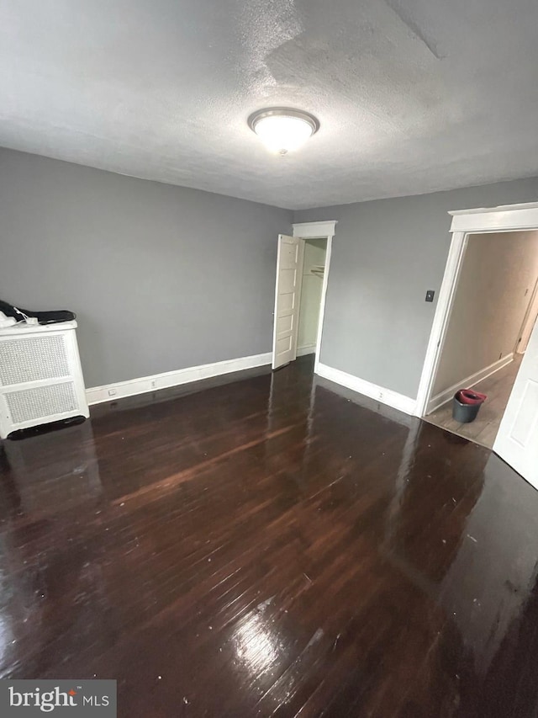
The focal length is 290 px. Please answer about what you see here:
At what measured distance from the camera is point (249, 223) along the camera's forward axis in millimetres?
4004

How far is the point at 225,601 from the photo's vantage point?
1.48 m

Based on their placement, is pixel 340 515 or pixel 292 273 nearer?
pixel 340 515

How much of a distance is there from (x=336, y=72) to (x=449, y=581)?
8.46ft

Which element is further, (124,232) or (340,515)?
(124,232)

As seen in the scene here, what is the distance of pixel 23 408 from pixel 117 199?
2205 millimetres

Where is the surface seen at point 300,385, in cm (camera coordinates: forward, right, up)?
(414, 45, -37)

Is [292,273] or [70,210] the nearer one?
[70,210]

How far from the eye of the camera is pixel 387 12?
92cm

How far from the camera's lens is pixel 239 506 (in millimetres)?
2051

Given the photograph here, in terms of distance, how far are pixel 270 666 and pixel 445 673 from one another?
75 centimetres

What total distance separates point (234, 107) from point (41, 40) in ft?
2.70

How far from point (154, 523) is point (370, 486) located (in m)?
1.60

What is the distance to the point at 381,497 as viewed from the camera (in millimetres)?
2203

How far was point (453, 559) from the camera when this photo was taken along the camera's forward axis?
176 cm

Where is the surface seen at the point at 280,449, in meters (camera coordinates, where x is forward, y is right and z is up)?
(2.71, 0.11, -0.84)

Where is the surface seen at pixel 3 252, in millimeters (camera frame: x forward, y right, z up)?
(2498, -2275, 916)

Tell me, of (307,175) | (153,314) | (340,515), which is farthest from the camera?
(153,314)

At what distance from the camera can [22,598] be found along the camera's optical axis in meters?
1.45

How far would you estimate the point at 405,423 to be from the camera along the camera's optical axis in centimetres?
326

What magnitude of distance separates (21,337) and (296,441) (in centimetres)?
261

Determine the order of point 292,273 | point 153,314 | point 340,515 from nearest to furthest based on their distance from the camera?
point 340,515 < point 153,314 < point 292,273

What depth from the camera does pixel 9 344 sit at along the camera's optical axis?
249cm
